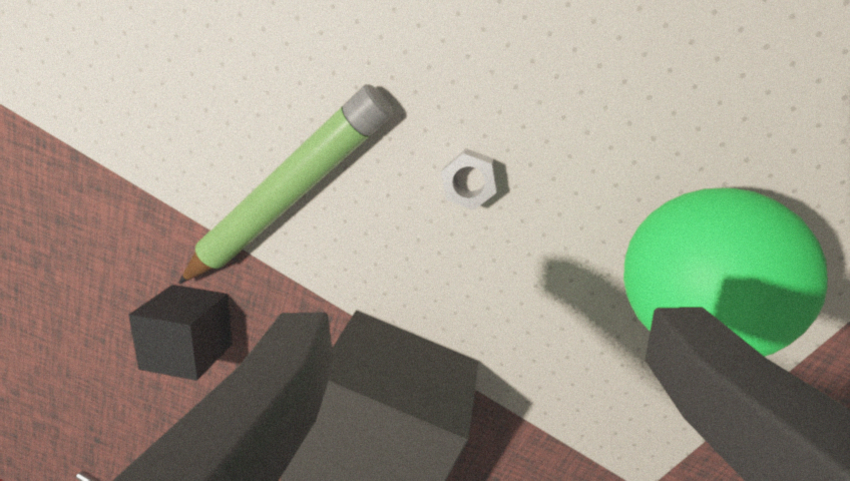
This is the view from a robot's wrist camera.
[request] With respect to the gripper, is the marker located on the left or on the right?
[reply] Left.
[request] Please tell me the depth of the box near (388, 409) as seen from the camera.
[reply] Approx. 17.8 centimeters.
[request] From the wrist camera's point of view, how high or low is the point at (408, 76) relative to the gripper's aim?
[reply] Up: 4.3 centimeters.
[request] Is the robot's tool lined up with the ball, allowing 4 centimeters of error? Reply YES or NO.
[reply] NO.
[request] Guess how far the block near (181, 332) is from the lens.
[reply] Approx. 21.0 centimeters.
